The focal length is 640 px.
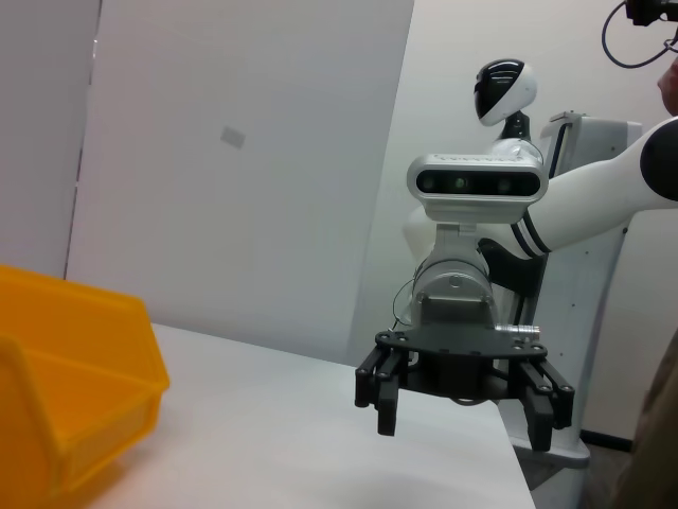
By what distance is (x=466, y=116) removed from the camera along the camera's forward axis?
8.726 feet

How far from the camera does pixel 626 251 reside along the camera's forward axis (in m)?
3.017

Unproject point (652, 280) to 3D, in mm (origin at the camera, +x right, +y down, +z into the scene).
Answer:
(1487, 107, 3032)

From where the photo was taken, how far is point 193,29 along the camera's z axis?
0.846 metres

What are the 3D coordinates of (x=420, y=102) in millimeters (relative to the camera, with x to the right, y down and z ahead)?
(362, -640, 2668)

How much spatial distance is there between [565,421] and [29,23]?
2.230 ft

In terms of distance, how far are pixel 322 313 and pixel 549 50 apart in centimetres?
215.5

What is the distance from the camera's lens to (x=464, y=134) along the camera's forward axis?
266.9 cm

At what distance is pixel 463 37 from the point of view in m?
2.618

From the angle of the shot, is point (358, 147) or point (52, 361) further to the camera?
point (358, 147)

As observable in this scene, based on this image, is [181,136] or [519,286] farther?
[519,286]

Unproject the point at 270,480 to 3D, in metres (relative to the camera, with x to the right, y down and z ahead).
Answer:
(-0.049, 0.177, 0.514)

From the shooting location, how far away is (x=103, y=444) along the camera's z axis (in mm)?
433

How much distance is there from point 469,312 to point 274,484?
206 mm

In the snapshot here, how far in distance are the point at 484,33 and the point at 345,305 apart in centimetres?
207.0

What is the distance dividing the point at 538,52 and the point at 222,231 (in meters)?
2.154

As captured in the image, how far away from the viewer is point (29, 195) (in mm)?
787

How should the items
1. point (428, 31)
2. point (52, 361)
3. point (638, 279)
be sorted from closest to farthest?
point (52, 361)
point (428, 31)
point (638, 279)

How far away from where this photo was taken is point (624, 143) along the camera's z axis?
196.3 centimetres

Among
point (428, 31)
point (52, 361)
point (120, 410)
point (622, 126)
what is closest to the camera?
point (120, 410)

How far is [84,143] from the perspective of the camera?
34.46 inches

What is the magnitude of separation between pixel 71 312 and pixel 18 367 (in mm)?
138
